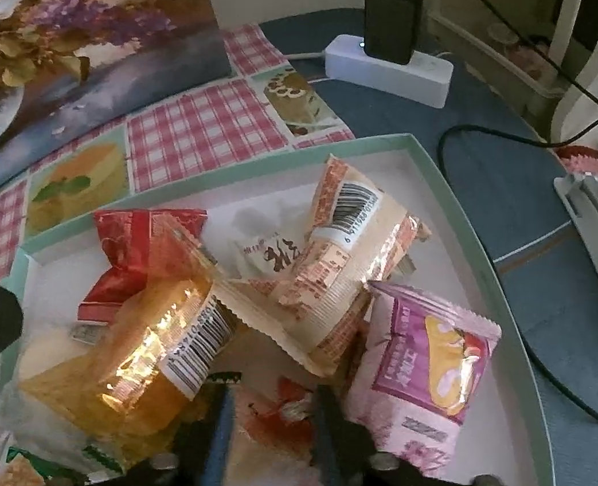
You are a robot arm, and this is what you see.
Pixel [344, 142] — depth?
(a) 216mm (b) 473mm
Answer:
a
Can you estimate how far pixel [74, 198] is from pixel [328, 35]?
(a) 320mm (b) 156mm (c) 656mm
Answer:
a
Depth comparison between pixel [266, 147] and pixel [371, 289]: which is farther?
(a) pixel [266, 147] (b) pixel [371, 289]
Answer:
a
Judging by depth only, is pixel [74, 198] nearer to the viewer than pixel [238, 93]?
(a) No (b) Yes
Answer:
b
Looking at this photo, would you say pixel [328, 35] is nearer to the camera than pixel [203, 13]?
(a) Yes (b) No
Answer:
b
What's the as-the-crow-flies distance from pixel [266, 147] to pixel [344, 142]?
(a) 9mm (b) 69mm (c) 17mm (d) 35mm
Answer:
b
